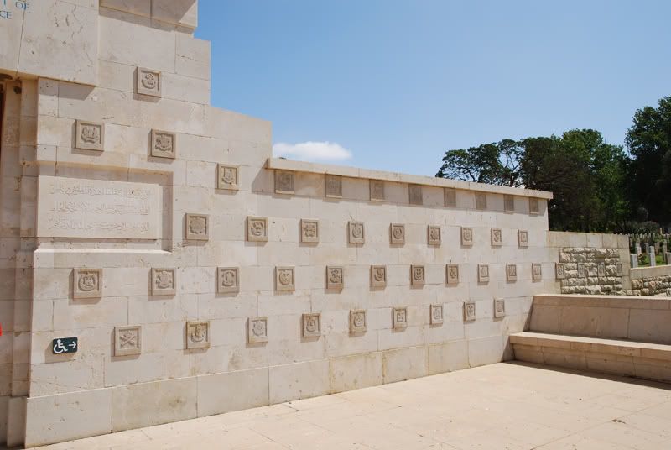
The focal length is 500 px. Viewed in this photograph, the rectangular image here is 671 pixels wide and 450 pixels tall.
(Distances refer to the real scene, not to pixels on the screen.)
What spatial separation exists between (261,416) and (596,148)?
187 feet

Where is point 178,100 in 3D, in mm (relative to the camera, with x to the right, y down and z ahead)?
(-2221, -1759, 7129)

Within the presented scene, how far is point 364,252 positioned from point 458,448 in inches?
153

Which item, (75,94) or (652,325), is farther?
(652,325)

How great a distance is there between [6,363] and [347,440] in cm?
407

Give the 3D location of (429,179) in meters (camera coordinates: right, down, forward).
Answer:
(1.80, -0.88, 9.71)

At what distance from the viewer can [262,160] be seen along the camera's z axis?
7777 millimetres

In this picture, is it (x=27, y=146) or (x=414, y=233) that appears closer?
(x=27, y=146)

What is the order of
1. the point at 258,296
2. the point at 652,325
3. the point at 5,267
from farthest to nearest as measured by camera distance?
the point at 652,325
the point at 258,296
the point at 5,267

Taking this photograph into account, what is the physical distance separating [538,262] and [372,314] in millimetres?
4939

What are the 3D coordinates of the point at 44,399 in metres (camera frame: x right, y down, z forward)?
(-3.35, 2.00, 5.80)

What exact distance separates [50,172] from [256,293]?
313cm

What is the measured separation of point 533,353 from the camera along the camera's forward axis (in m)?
10.4

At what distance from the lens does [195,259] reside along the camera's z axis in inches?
277

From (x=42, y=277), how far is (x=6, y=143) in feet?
5.59

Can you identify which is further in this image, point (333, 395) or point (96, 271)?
point (333, 395)

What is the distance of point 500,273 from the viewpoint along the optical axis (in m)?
10.8

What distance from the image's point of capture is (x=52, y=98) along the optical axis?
245 inches

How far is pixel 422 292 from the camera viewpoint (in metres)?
9.46

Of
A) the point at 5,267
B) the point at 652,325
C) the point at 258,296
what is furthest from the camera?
the point at 652,325

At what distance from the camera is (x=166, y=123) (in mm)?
6984

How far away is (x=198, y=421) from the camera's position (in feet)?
21.8

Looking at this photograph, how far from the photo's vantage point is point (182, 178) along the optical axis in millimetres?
7031
